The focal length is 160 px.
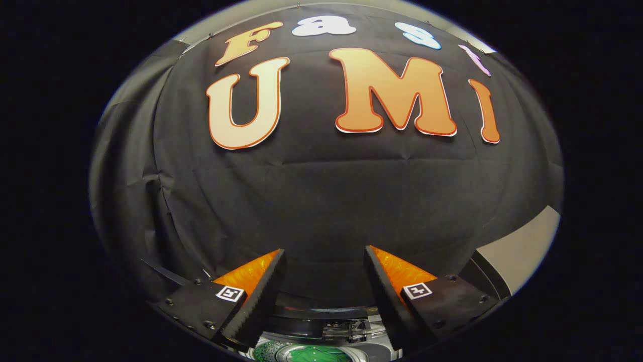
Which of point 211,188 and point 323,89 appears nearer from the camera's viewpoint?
point 323,89

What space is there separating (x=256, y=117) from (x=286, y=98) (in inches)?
4.22

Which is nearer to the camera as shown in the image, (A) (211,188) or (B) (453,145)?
(B) (453,145)

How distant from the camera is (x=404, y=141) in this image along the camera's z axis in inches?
14.74

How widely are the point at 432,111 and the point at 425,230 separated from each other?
418 mm

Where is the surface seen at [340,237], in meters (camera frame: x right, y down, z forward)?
(0.045, 0.188, 0.468)

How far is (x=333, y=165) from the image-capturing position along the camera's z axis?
1.353 ft

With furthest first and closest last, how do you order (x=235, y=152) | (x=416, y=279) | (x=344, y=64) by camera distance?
1. (x=235, y=152)
2. (x=344, y=64)
3. (x=416, y=279)

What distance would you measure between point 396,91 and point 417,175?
0.891 feet

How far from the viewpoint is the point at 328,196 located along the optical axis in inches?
17.21

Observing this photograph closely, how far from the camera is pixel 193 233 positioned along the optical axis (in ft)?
1.601

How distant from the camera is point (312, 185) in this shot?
1.423ft

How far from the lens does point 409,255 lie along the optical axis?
18.31 inches

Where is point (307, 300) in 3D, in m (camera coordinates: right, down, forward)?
(-0.085, 0.600, 0.528)

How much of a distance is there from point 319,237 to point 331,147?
306mm

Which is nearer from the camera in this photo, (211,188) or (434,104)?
(434,104)

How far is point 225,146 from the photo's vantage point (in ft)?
1.414

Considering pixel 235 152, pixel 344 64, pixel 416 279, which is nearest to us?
pixel 416 279

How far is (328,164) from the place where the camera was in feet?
1.356

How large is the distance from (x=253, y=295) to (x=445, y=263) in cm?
76.4

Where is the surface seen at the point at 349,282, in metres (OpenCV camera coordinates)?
(0.093, 0.444, 0.516)

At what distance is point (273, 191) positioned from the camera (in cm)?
45.2

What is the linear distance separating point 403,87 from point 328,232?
528 mm
